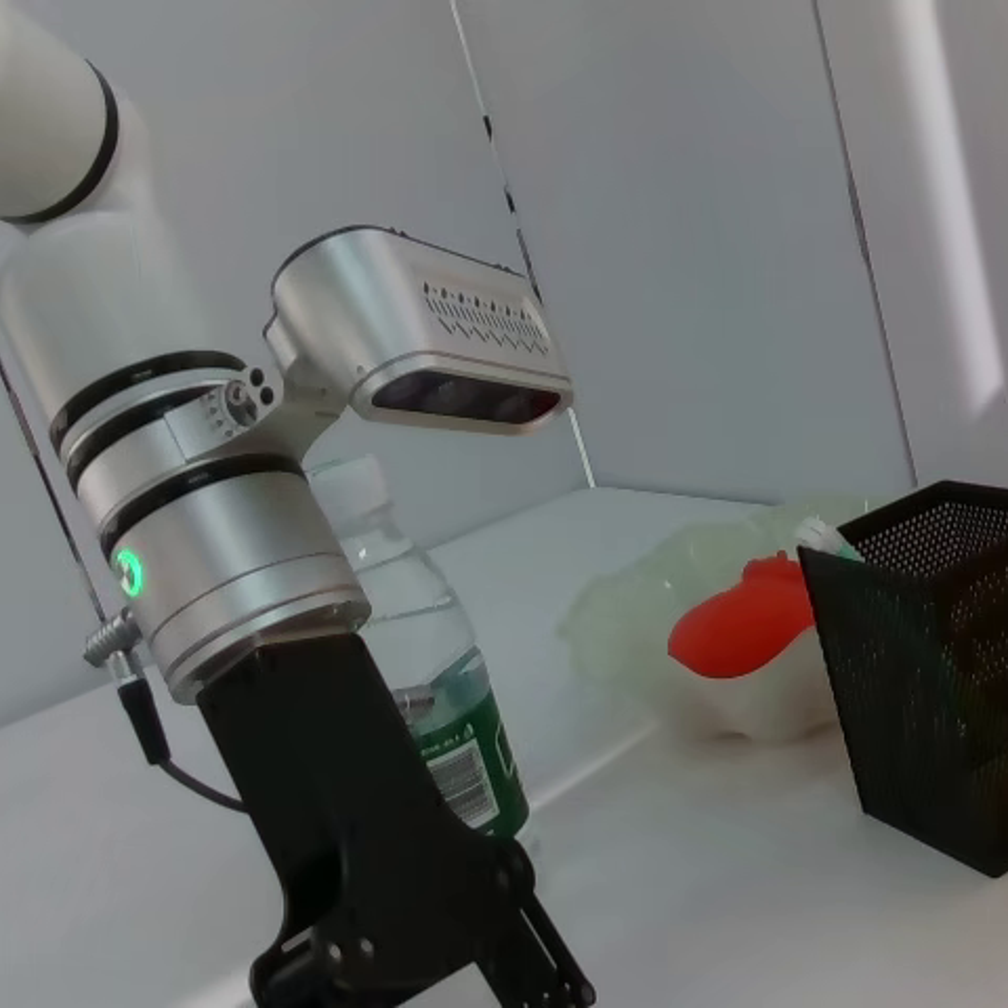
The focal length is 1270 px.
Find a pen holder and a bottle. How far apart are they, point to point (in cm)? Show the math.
Pen holder: pixel (964, 639), depth ~ 40.4 cm
Bottle: pixel (418, 635), depth ~ 44.6 cm
Difference in the image plane ~ 18.2 cm
Depth difference = 44.6 - 40.4 = 4.2 cm
Total distance = sqrt(difference in the image plane**2 + depth difference**2) = sqrt(18.2**2 + 4.2**2) = 18.7 cm
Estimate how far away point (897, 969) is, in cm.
39.3
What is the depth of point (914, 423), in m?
0.77
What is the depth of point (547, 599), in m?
0.84
